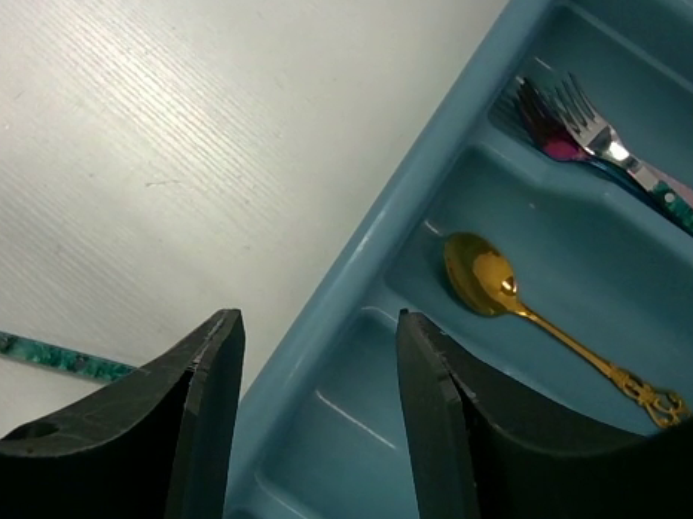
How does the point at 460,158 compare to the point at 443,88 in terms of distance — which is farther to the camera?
the point at 443,88

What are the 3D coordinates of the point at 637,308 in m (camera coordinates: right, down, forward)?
(0.188, 0.032, 0.388)

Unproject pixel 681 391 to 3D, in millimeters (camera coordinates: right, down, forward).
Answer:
(219, 86, 394)

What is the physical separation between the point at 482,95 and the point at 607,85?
0.141 metres

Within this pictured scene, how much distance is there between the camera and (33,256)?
0.345m

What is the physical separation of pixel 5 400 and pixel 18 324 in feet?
0.144

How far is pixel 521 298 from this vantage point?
384 millimetres

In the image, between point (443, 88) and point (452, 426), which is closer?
point (452, 426)

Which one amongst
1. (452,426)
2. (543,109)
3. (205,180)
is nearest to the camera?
(452,426)

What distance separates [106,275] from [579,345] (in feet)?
0.991

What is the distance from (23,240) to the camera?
0.345m

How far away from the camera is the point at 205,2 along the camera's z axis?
0.389 m

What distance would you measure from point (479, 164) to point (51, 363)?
0.279 meters

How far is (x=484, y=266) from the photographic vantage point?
36.6 cm

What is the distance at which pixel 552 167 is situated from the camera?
13.76 inches

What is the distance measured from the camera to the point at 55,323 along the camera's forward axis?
34.1 cm

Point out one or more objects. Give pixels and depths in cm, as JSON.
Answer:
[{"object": "teal tray", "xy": [353, 252], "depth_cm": 28.5}]

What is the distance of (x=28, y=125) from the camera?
357 mm
